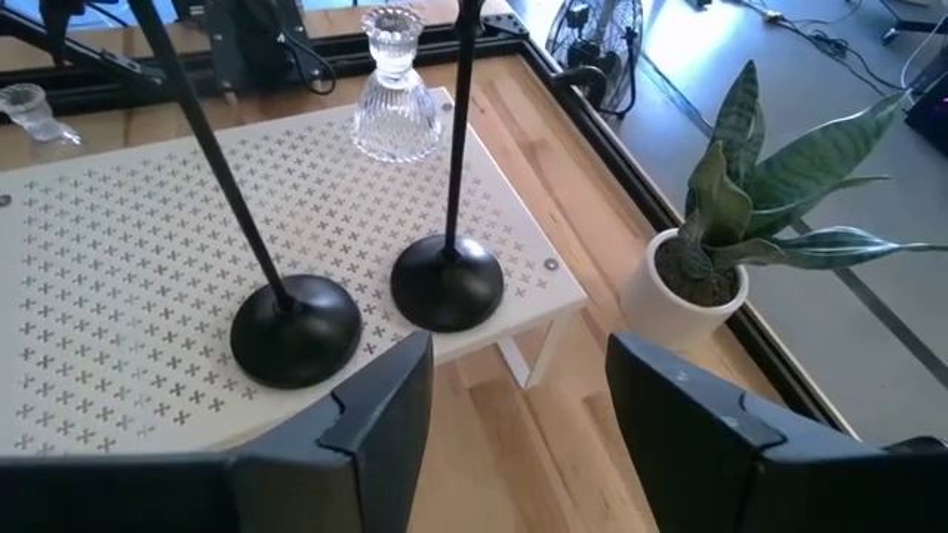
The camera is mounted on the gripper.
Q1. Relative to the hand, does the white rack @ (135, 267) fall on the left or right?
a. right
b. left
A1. b

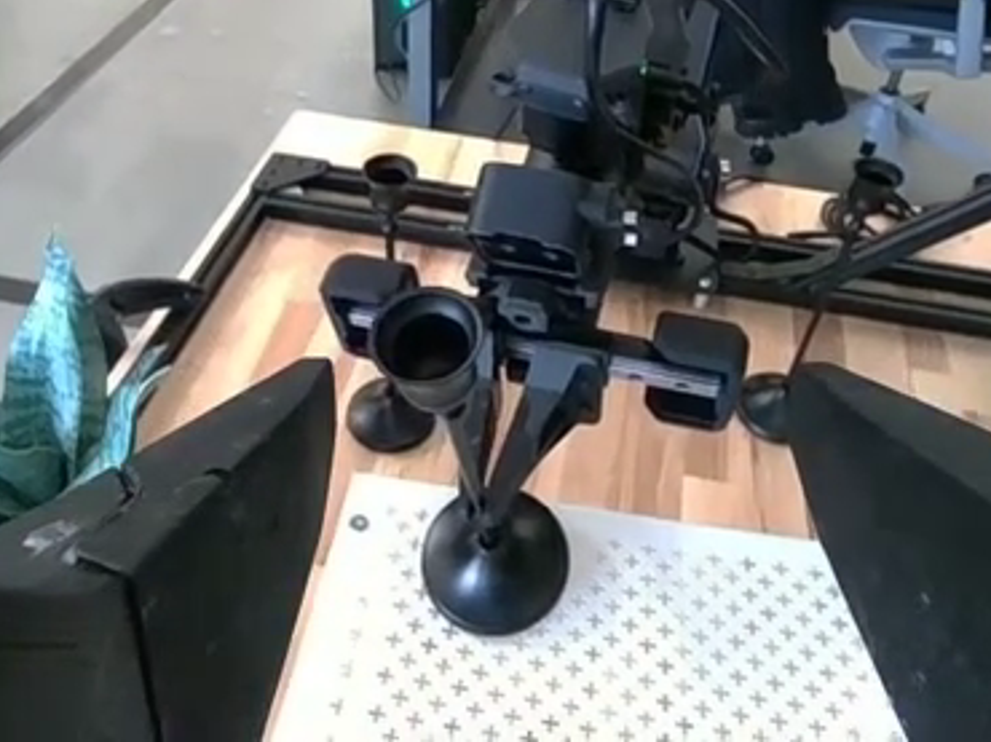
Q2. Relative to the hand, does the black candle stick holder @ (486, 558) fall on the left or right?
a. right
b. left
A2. b

